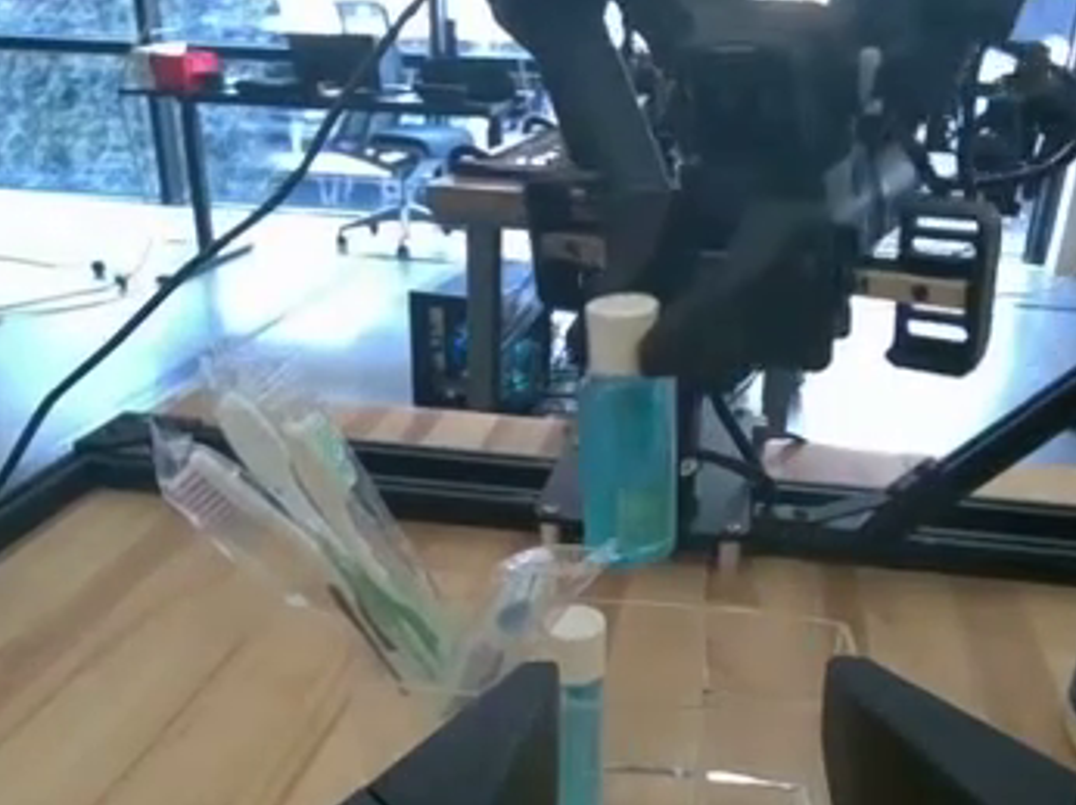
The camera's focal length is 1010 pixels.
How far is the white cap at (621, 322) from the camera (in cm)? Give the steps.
Actual span ≈ 2.6 cm
Endpoints: (621, 293), (621, 374)
Span in the image = 374 - 293 = 81 px
Depth = focal length · actual span / span in the image = 1010 · 2.6 / 81 = 32.4 cm
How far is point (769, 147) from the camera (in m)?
0.360
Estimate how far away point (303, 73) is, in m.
3.934
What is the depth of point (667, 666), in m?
0.497
